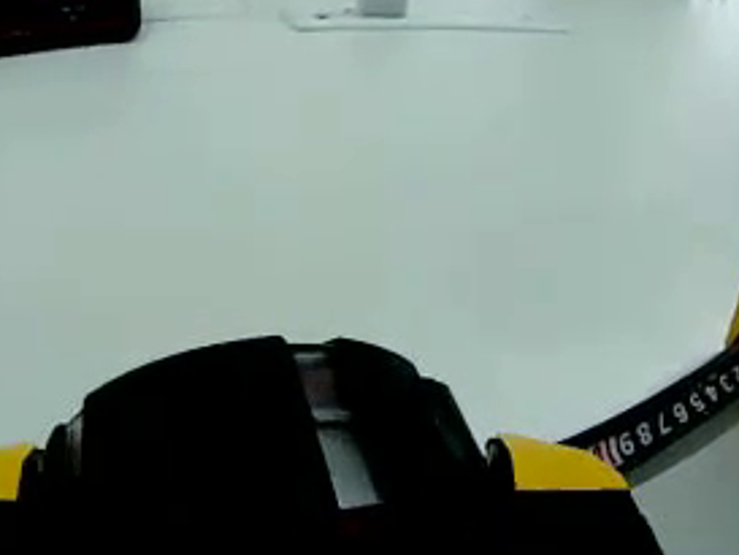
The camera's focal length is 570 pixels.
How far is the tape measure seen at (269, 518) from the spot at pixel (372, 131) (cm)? Approximately 27.7cm.
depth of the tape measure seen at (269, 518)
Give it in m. Approximately 0.078m.
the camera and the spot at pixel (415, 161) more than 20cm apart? Yes.
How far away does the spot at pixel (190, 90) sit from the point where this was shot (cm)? Approximately 33.9cm.
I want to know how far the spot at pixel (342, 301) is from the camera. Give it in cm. Approximately 22.4cm.
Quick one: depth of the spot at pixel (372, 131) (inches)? Approximately 12.9in.
